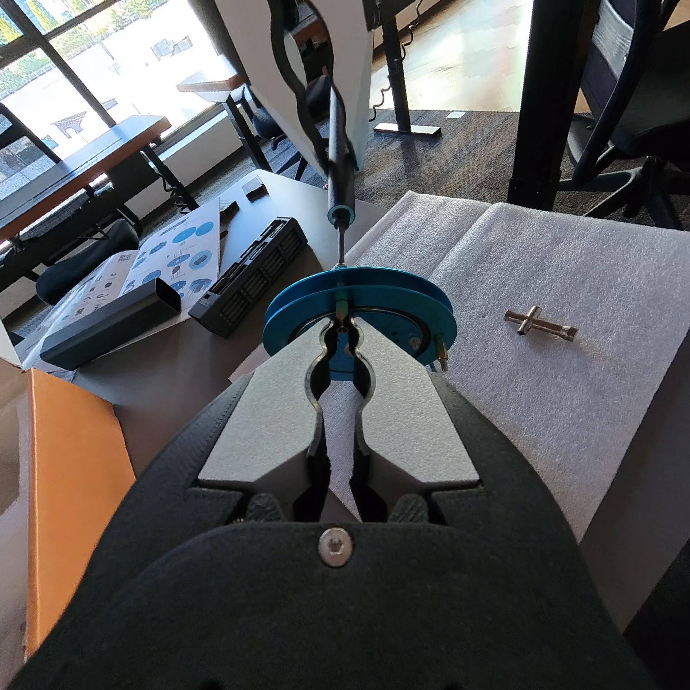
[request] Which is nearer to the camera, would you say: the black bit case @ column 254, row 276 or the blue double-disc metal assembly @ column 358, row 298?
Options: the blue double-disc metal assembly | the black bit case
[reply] the blue double-disc metal assembly
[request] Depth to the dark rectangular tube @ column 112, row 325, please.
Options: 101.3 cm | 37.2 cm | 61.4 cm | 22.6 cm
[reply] 37.2 cm
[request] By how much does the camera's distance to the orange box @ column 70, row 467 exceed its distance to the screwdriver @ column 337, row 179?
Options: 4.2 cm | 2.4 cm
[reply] 4.2 cm
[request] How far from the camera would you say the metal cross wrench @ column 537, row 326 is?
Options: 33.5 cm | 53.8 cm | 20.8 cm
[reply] 20.8 cm
